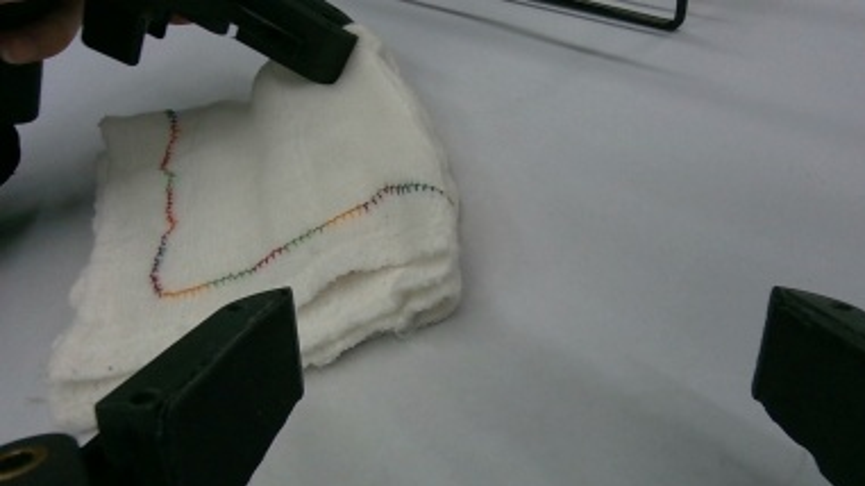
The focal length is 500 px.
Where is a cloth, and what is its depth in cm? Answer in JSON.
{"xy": [278, 189], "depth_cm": 17.5}
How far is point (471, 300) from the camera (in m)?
0.15
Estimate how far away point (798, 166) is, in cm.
15.7
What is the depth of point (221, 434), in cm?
6.6
